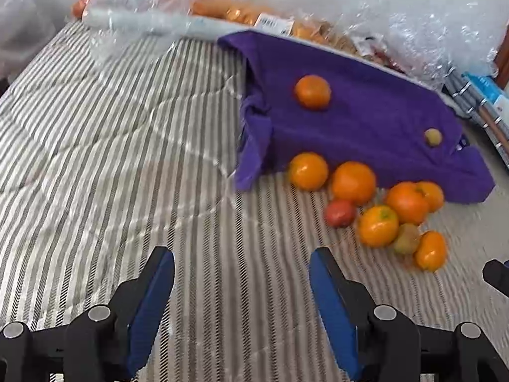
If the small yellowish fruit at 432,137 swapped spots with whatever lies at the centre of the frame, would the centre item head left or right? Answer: Right.
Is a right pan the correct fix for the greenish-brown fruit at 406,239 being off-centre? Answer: Yes.
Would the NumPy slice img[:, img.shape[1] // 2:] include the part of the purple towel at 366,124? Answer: Yes.
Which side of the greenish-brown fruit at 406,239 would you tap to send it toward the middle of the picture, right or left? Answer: Right.
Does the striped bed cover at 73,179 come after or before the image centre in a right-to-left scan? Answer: After.
